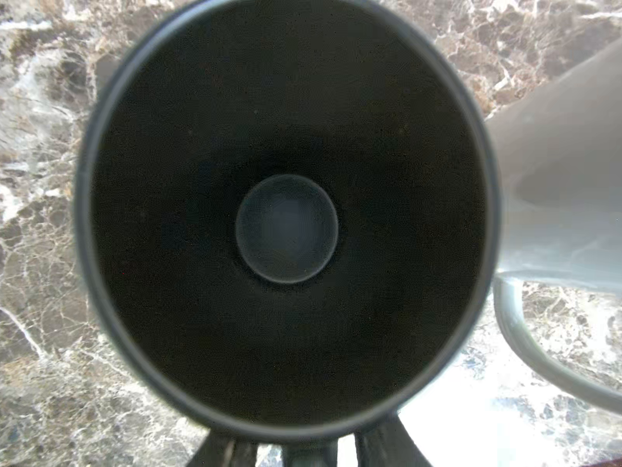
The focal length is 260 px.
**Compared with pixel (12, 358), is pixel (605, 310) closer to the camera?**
No

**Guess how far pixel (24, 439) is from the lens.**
The camera sees pixel (24, 439) at a depth of 6 inches.

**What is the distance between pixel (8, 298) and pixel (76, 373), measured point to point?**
Measured point to point, pixel (8, 298) and pixel (76, 373) are 2 inches apart.

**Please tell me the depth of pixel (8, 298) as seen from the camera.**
Seen from the camera, pixel (8, 298) lies at a depth of 6 inches.

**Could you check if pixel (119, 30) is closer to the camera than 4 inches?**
No

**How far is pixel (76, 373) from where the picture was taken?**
From where the picture was taken, pixel (76, 373) is about 6 inches away.

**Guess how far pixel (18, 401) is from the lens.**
Pixel (18, 401) sits 6 inches from the camera.

